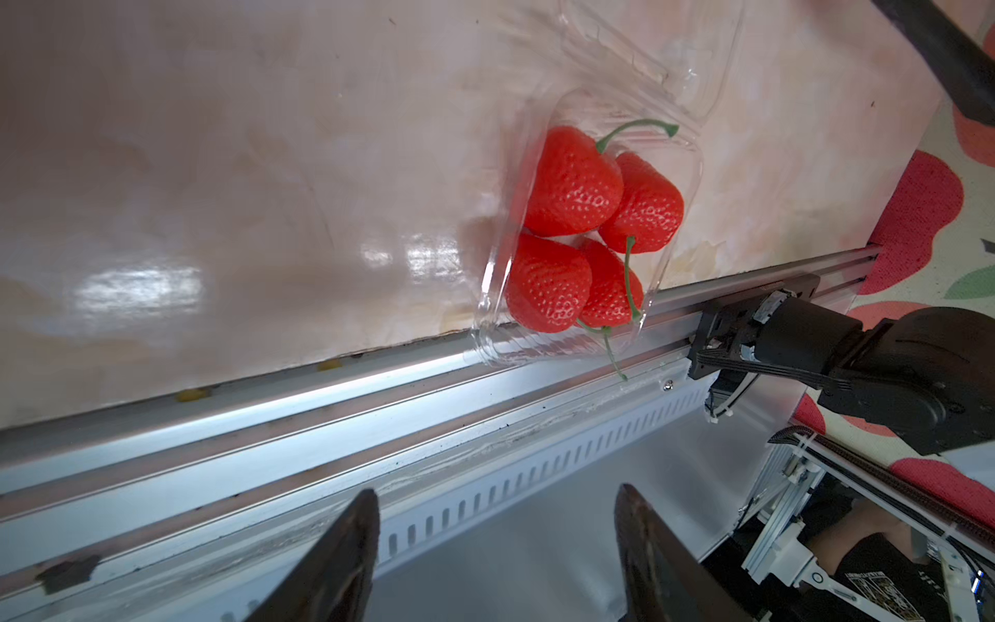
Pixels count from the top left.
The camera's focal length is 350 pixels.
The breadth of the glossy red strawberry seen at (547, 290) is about 0.032 m.
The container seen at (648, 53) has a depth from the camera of 0.157 m.
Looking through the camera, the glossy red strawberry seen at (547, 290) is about 0.134 m away.
